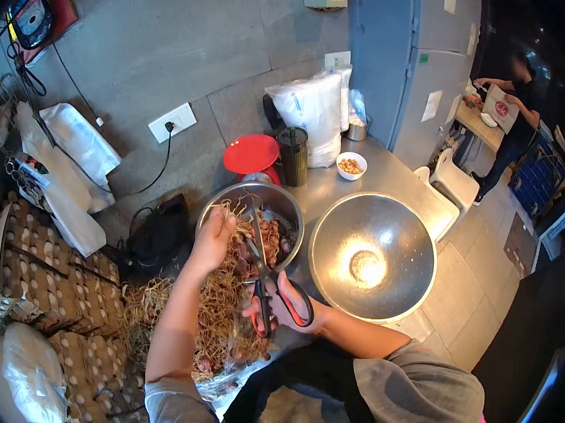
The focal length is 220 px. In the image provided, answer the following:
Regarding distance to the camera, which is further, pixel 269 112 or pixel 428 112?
pixel 428 112

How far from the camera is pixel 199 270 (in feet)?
0.989

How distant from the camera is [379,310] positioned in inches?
18.15

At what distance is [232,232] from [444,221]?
752 millimetres

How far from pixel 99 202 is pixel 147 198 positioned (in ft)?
0.569

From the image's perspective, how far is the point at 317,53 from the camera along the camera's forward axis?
0.564 metres

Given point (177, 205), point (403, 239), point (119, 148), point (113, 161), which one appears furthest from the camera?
point (177, 205)

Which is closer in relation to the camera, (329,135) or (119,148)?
(119,148)

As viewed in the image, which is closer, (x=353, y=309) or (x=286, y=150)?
(x=353, y=309)

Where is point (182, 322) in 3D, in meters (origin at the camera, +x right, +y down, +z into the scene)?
(-0.148, 0.167, 0.270)

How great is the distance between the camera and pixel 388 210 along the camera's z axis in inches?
22.39

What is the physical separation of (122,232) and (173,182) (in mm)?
274

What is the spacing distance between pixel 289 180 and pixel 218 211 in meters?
0.414

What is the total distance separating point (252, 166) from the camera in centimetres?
66.7

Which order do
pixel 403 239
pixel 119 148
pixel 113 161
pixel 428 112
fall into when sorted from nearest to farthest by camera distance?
pixel 113 161 → pixel 119 148 → pixel 403 239 → pixel 428 112

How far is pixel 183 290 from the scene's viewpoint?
284 millimetres

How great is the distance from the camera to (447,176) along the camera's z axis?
1.271 m

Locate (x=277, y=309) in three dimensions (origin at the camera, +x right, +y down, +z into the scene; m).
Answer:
(-0.008, 0.172, 0.355)

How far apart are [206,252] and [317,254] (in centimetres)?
34.3

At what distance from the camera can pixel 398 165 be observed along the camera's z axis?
2.587ft

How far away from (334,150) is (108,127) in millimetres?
709

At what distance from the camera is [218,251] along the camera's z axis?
12.90 inches

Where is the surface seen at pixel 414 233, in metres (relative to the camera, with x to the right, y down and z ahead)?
(0.378, 0.061, 0.534)
